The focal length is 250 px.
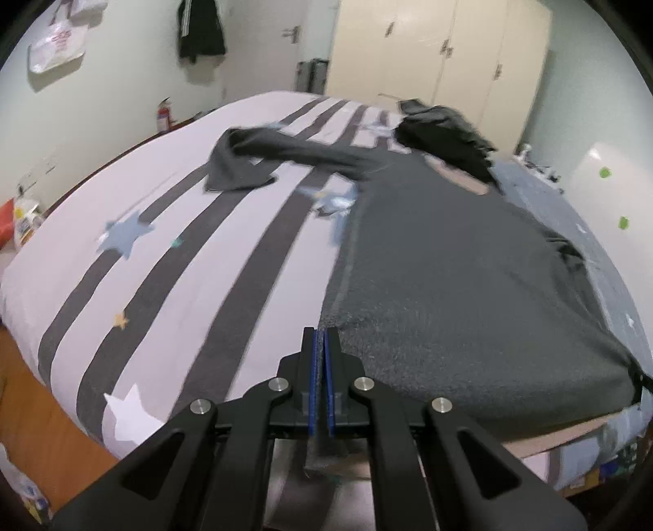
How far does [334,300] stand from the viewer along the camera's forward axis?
235 millimetres

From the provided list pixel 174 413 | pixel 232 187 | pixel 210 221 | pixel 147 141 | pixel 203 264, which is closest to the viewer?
pixel 174 413

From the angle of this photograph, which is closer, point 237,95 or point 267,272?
point 267,272

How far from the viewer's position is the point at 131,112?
1.199 metres

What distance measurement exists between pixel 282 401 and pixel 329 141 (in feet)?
2.019

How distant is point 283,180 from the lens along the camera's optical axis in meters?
0.390

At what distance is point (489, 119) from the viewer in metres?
1.281

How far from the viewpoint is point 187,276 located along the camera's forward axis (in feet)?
0.785

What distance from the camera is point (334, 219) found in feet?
1.099

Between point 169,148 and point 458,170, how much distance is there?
754 mm

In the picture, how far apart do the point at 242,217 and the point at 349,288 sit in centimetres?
17.2

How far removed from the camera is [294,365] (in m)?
0.091

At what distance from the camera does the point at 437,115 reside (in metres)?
0.603

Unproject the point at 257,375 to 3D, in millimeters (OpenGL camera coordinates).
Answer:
(-50, -88, -185)

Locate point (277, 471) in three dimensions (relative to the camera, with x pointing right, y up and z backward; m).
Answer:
(-0.031, -0.149, -0.136)

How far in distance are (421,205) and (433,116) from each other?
462 millimetres

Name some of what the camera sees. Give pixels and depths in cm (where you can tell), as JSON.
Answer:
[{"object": "door", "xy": [260, 44]}, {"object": "bed", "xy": [162, 254], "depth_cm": 25.4}, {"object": "wardrobe", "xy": [440, 53]}, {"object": "black jacket", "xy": [201, 30]}]

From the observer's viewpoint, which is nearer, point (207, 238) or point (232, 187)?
point (207, 238)
